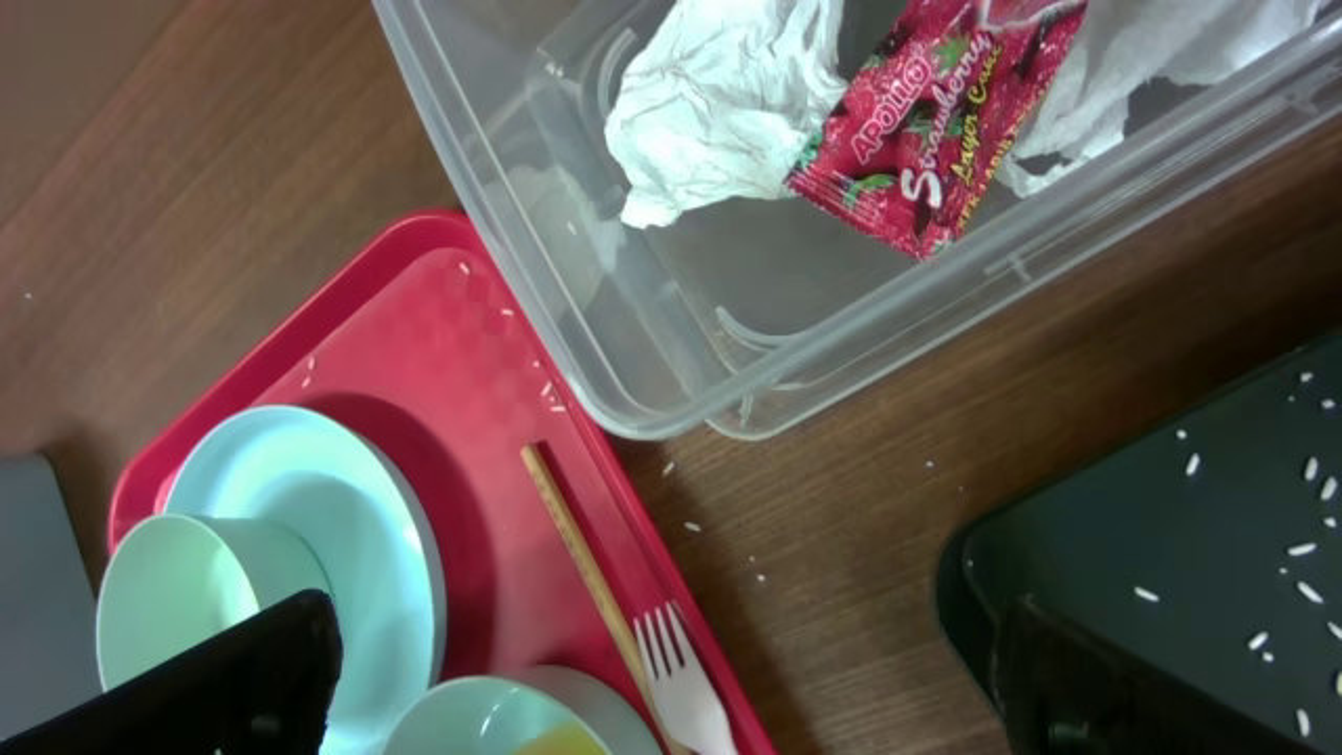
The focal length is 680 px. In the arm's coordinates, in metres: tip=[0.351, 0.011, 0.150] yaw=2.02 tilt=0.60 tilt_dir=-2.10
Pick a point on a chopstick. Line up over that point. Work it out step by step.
Chopstick: pixel (598, 588)
Going straight down, the gripper lands at: (826, 496)
Error right in the picture ≈ -0.089 m
Error up in the picture ≈ -0.039 m
Picture right, in the arm's axes = (cos(yaw), sin(yaw)) = (cos(2.02), sin(2.02)) = (-0.434, 0.901)
Picture up, in the arm's axes = (-sin(yaw), cos(yaw)) = (-0.901, -0.434)
Move = error right × picture right + error up × picture up = -0.089 × (-0.434, 0.901) + (-0.039) × (-0.901, -0.434) = (0.074, -0.063) m
New position = tip + move = (0.351, 0.011) + (0.074, -0.063) = (0.425, -0.052) m
Distance to move = √(0.074² + (-0.063)²) = 0.097 m
Already lined up (within 0.02 m)? 0.097 ≥ 0.02, so no
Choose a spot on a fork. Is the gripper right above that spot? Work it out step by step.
Fork: pixel (686, 701)
Going straight down, the gripper lands at: (826, 496)
Error right in the picture ≈ -0.050 m
Error up in the picture ≈ -0.076 m
Picture right, in the arm's axes = (cos(yaw), sin(yaw)) = (cos(2.02), sin(2.02)) = (-0.434, 0.901)
Picture up, in the arm's axes = (-sin(yaw), cos(yaw)) = (-0.901, -0.434)
Move = error right × picture right + error up × picture up = -0.050 × (-0.434, 0.901) + (-0.076) × (-0.901, -0.434) = (0.090, -0.012) m
New position = tip + move = (0.351, 0.011) + (0.090, -0.012) = (0.441, -0.001) m
Distance to move = √(0.090² + (-0.012)²) = 0.091 m
Lined up (within 0.02 m)? 0.091 ≥ 0.02, so no
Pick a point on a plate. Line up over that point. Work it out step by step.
Plate: pixel (282, 468)
Going straight down, the gripper lands at: (826, 496)
Error right in the picture ≈ -0.267 m
Error up in the picture ≈ 0.002 m
Picture right, in the arm's axes = (cos(yaw), sin(yaw)) = (cos(2.02), sin(2.02)) = (-0.434, 0.901)
Picture up, in the arm's axes = (-sin(yaw), cos(yaw)) = (-0.901, -0.434)
Move = error right × picture right + error up × picture up = -0.267 × (-0.434, 0.901) + 0.002 × (-0.901, -0.434) = (0.114, -0.241) m
New position = tip + move = (0.351, 0.011) + (0.114, -0.241) = (0.465, -0.230) m
Distance to move = √(0.114² + (-0.241)²) = 0.267 m
Already lined up (within 0.02 m)? 0.267 ≥ 0.02, so no
